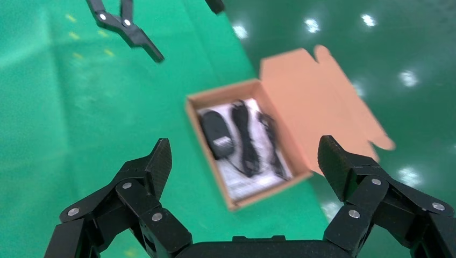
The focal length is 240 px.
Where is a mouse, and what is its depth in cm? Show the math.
Position in the image: (214, 126)
Endpoints: (208, 111), (226, 157)
Size in pixels = √((226 − 208)² + (157 − 111)²) = 49 px
Real size ≈ 11.1 cm
Distance = focal length × real size ÷ size in pixels = 240 × 11.1 ÷ 49 = 54.4 cm
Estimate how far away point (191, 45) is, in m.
0.622
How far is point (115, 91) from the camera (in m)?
0.505
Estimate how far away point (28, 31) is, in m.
0.513
